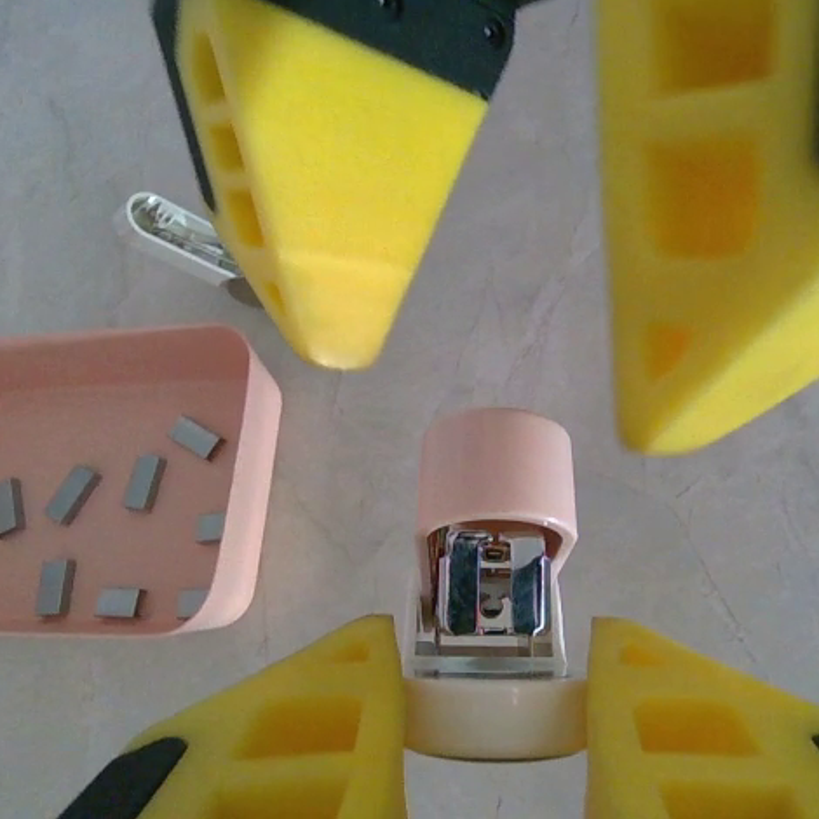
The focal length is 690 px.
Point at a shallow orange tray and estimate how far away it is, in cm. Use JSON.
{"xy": [39, 406], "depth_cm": 34.8}
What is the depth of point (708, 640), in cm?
25.6
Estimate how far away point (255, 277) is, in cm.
12.0
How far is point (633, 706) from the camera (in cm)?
6.8
